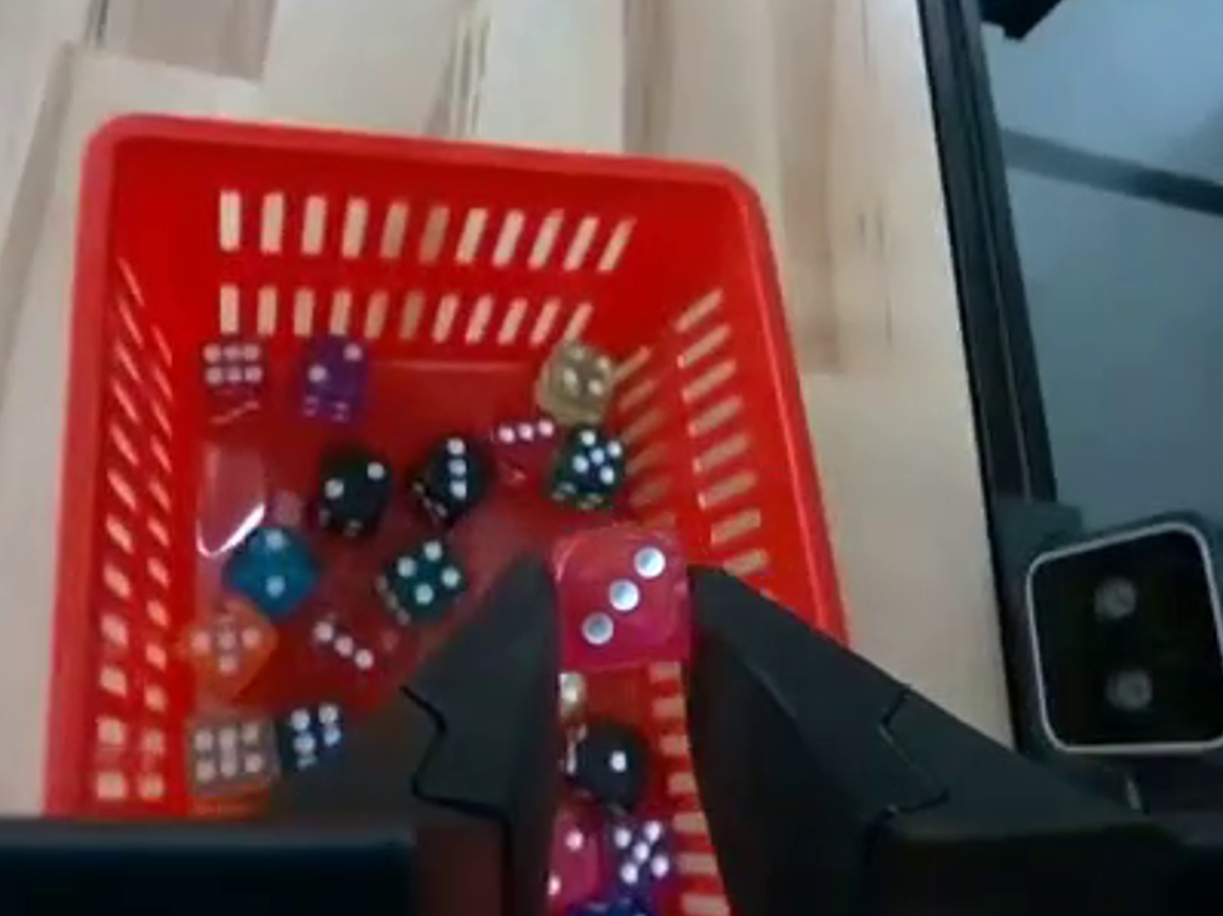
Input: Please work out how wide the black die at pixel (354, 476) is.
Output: That'd be about 0.014 metres.
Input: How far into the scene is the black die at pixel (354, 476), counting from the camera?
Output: It's about 0.188 metres away.
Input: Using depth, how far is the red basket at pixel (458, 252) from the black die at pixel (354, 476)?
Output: Best guess: 0.046 metres.
